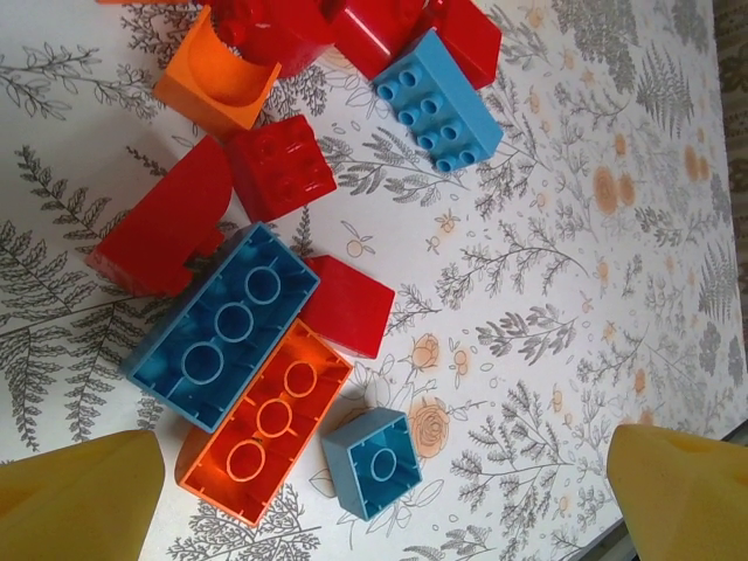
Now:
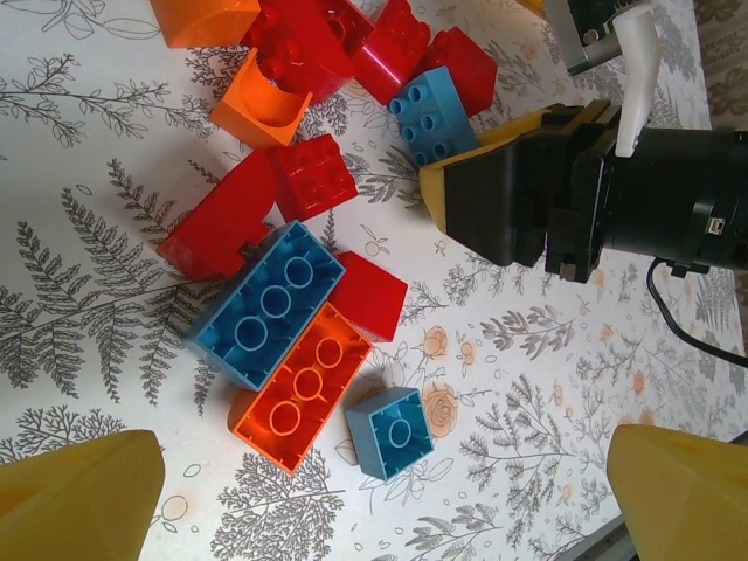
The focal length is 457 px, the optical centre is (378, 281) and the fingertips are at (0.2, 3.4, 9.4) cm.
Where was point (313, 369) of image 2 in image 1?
[280, 400]
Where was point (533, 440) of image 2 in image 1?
[530, 451]
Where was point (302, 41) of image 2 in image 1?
out of view
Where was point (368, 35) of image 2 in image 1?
out of view
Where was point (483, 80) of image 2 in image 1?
[485, 50]
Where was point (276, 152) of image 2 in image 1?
[236, 137]
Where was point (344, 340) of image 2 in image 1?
[318, 362]
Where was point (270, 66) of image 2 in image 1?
[230, 29]
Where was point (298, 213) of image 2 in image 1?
[264, 211]
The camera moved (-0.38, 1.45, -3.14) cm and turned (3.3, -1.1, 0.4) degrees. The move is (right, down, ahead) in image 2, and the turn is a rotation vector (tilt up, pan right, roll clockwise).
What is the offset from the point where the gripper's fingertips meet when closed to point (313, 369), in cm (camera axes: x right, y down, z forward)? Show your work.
In image 1: (280, 400)
Lens distortion: small
Without the rotation = (280, 400) rotated by (-3.3, 1.1, -0.4) degrees = (289, 429)
Parallax in y = 429 − 369 = 60 px
Pixels from centre = 429 − 281 = 148 px
Depth = (focal length × move down − pixels from centre × move ahead) ÷ parallax = (457 × 1.45 − 148 × (-3.14)) ÷ 60 = (662.65 − (-464.72)) ÷ 60 = 1127.37 ÷ 60 = 18.8 cm
Right of the camera = (x − centre x) × depth ÷ focal length = (313 − 378) × 18.8 ÷ 457 = -2.7 cm
Down from the camera = (y − centre y) × depth ÷ focal length = (369 − 281) × 18.8 ÷ 457 = 3.6 cm
Offset = (right, down, depth) − fingertips = (-2.7, 3.6, 18.8) − (0.2, 3.4, 9.4) = (-2.9, 0.2, 9.4) cm
Would closing now pinch that exact spot? no
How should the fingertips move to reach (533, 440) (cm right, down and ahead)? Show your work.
In image 1: (530, 451)
Lens distortion: small
Without the rotation = (530, 451) rotated by (-3.3, 1.1, -0.4) degrees = (545, 482)
Parallax in y = 482 − 440 = 42 px
Pixels from centre = 482 − 281 = 201 px
Depth = (focal length × move down − pixels from centre × move ahead) ÷ parallax = (457 × 1.45 − 201 × (-3.14)) ÷ 42 = (662.65 − (-631.14)) ÷ 42 = 1293.79 ÷ 42 = 30.8 cm
Right of the camera = (x − centre x) × depth ÷ focal length = (533 − 378) × 30.8 ÷ 457 = 10.4 cm
Down from the camera = (y − centre y) × depth ÷ focal length = (440 − 281) × 30.8 ÷ 457 = 10.7 cm
Offset = (right, down, depth) − fingertips = (10.4, 10.7, 30.8) − (0.2, 3.4, 9.4) = (10.2, 7.3, 21.4) cm
Would closing now pinch that exact spot? no
